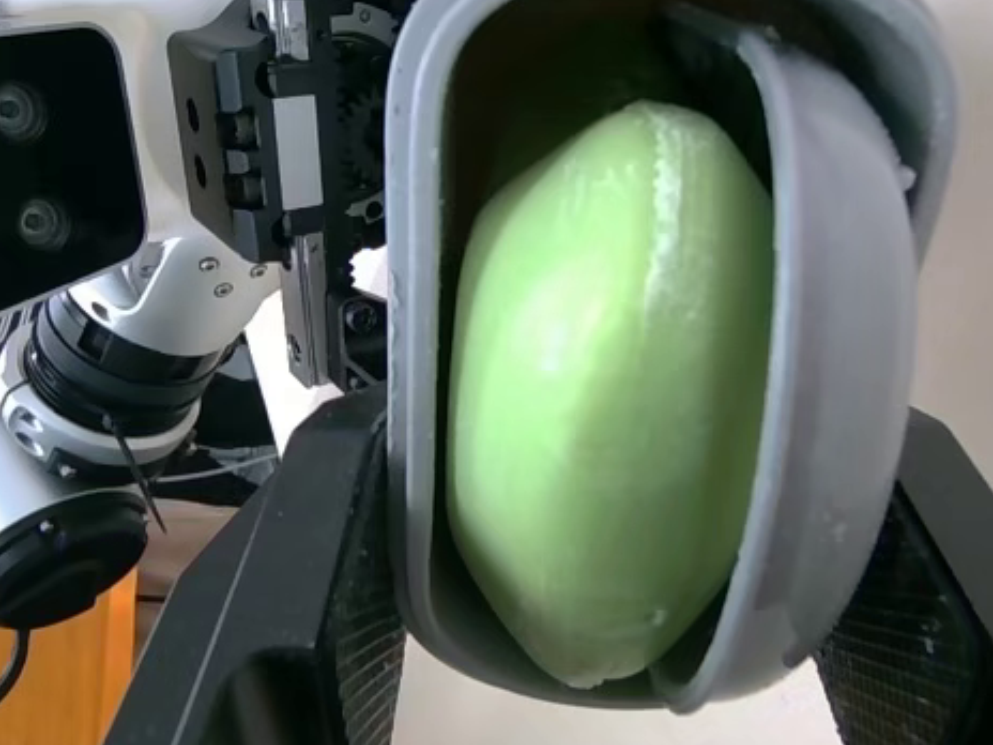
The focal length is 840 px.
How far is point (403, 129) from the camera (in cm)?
6.1
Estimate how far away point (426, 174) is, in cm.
6.1
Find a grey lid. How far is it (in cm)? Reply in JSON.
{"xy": [857, 110], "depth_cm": 5.9}
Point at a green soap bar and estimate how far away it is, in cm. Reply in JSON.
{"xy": [608, 362], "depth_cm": 5.4}
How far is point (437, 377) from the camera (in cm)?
6.5
